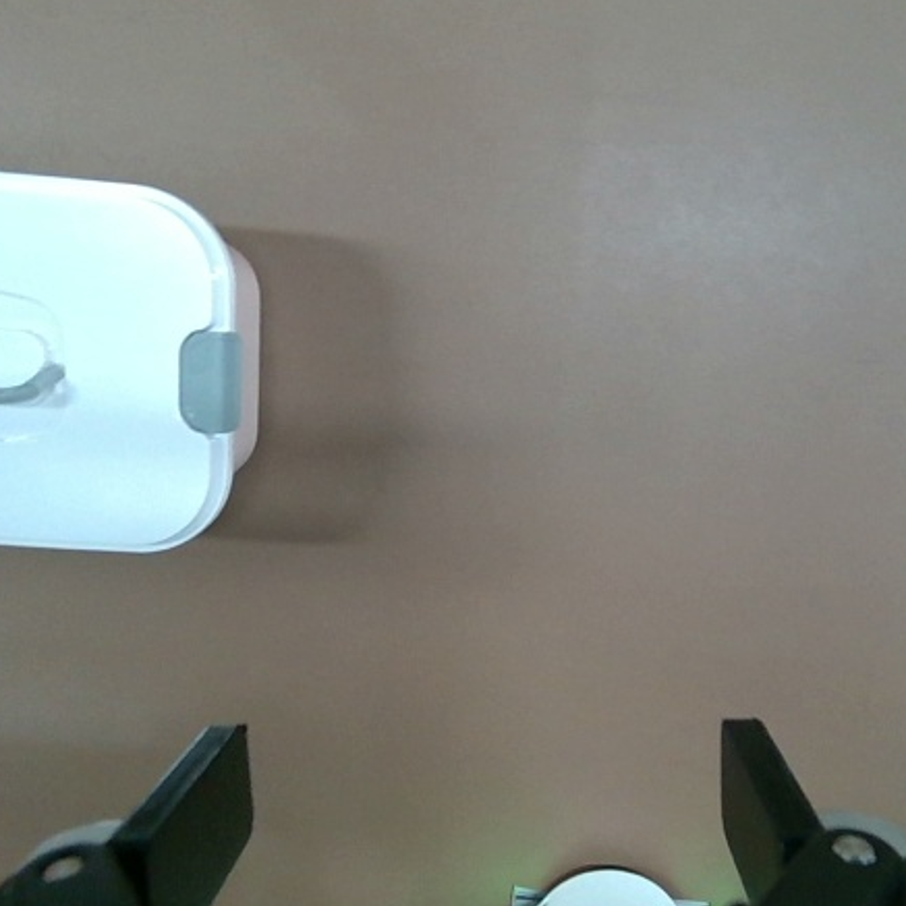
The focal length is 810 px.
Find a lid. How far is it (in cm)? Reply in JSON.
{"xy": [59, 343], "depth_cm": 50.3}
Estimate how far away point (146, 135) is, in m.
0.634
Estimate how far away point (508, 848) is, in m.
0.743
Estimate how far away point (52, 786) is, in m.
0.733
